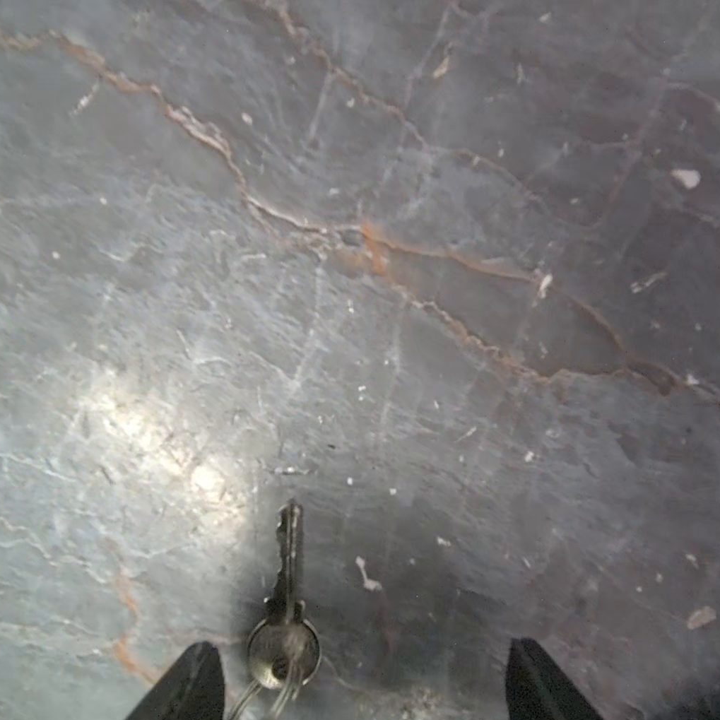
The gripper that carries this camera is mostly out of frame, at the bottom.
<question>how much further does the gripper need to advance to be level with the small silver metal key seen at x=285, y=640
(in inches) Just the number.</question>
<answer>0.5</answer>
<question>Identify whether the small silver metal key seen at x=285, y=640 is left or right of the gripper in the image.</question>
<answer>left</answer>
